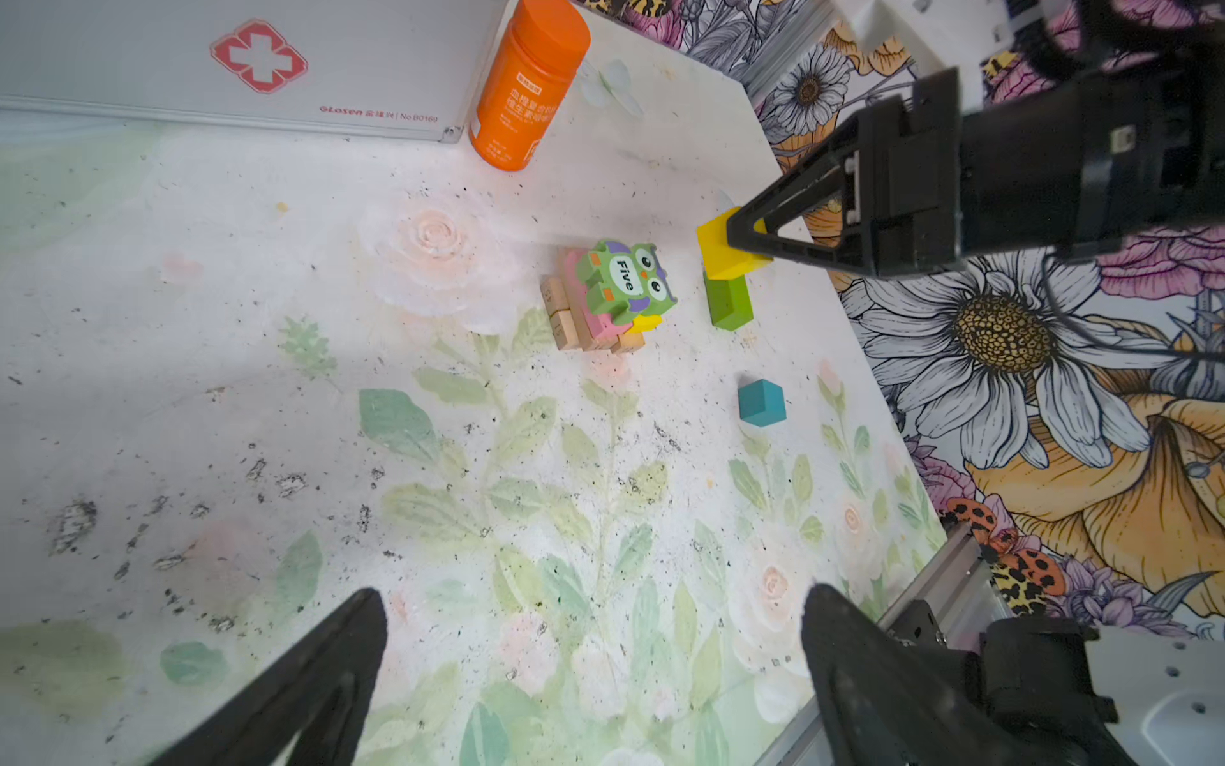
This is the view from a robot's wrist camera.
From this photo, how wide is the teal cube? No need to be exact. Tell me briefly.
Around 4 cm across.
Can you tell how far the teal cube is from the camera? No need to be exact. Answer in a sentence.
I'd estimate 40 cm.
